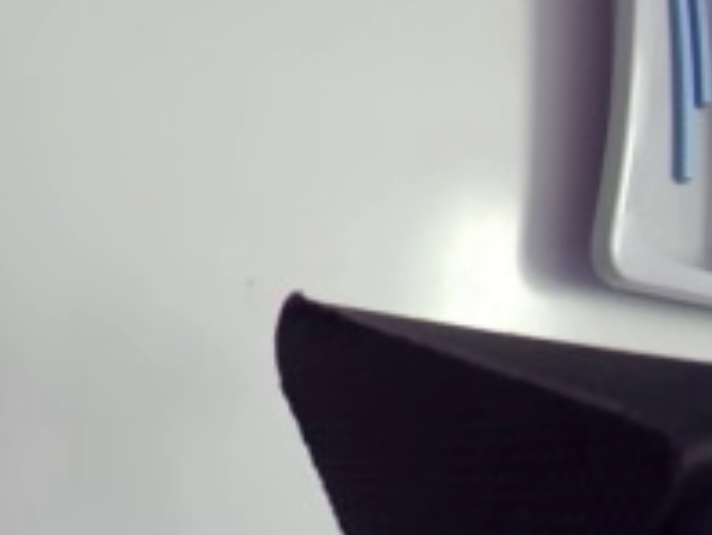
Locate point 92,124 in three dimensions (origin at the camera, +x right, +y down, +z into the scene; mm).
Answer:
(-83, -45, 247)

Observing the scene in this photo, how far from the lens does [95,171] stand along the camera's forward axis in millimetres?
246

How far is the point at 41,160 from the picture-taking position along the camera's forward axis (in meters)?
0.242

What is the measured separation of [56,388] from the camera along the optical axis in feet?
0.782

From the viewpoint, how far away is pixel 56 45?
0.806ft

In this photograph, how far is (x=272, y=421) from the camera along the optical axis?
257mm

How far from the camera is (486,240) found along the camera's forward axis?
0.283 metres

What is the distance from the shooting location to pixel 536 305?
0.286 metres

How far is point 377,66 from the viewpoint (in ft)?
0.907

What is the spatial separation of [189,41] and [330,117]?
0.053 m

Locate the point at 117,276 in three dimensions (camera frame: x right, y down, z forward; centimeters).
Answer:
(-7.3, 0.3, 24.6)

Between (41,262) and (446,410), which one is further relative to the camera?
(41,262)

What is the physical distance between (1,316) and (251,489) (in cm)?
9.6

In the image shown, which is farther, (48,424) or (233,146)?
(233,146)

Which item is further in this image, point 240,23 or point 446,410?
point 240,23

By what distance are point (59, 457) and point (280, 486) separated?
6.9 cm

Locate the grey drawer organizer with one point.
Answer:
(648, 222)

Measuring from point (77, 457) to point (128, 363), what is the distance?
0.033 metres
